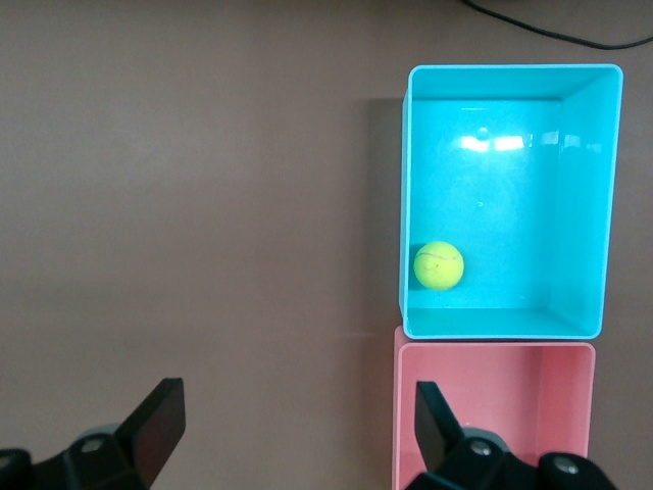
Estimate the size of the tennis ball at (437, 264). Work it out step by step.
Actual size ≈ 6.3 cm
Edges: (414, 259), (462, 271)
Size in the image = √((462 − 414)² + (271 − 259)²) = 49 px
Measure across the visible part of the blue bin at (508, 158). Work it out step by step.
Actual size ≈ 31.7 cm
Edges: (507, 337), (513, 65)
Size in the image = √((513 − 507)² + (337 − 65)²) = 272 px
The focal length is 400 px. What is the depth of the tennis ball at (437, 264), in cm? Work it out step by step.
Depth = focal length × actual size / size in the image = 400 × 6.3 / 49 = 51.4 cm
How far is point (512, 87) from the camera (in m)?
0.49
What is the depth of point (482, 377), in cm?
58.9
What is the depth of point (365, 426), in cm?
60.1
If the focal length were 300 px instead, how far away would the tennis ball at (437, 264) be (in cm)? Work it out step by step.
Depth = focal length × actual size / size in the image = 300 × 6.3 / 49 = 38.6 cm
